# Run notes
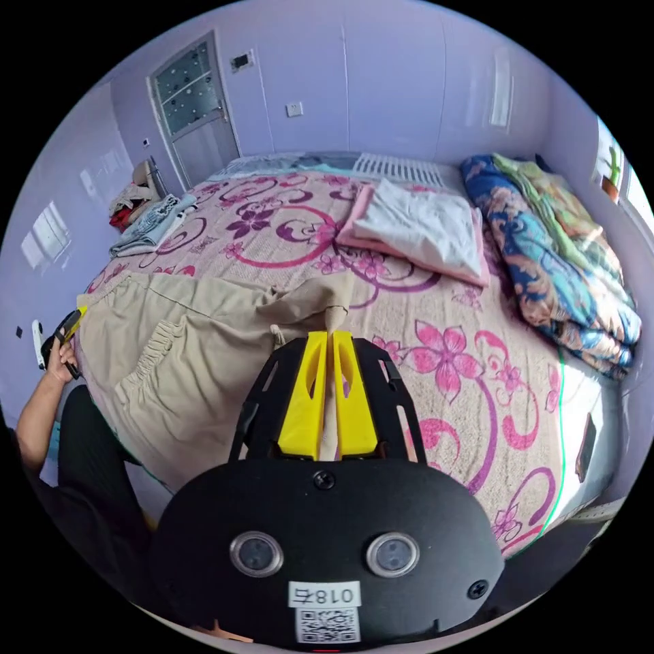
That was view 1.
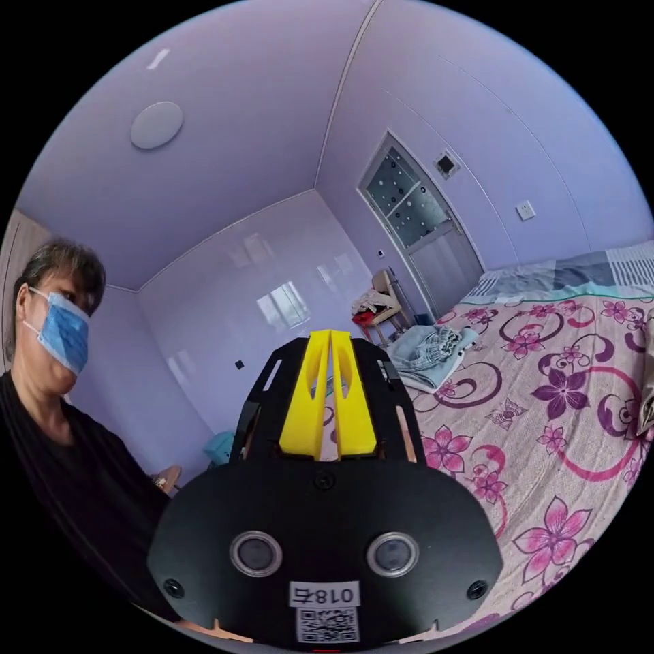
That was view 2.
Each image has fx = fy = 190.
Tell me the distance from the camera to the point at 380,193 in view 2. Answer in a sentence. From where the picture was taken, the point at 380,193 in view 2 is about 1462 millimeters away.
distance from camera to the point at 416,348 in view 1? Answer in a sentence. From the lens, the point at 416,348 in view 1 is about 236 millimeters away.
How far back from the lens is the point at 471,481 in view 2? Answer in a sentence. The scene depth at the point at 471,481 in view 2 is 197 millimeters.
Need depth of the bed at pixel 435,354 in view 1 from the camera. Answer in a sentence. Relative to the camera, the bed at pixel 435,354 in view 1 sits at a depth of 230 millimeters.
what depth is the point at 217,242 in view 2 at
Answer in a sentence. In camera coordinates, the point at 217,242 in view 2 has a depth of 2097 millimeters.
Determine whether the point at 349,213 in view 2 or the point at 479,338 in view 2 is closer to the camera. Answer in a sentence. Between the point at 349,213 in view 2 and the point at 479,338 in view 2, the one that comes first in depth is the point at 479,338 in view 2.
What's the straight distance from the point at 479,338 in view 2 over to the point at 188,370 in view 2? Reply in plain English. Straight-line distance, the point at 479,338 in view 2 to the point at 188,370 in view 2: 2837 millimeters.
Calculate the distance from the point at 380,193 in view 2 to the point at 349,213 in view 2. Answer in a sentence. The point at 380,193 in view 2 and the point at 349,213 in view 2 are 632 millimeters apart.
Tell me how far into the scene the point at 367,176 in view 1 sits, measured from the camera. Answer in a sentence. The camera sees the point at 367,176 in view 1 at a depth of 567 millimeters.
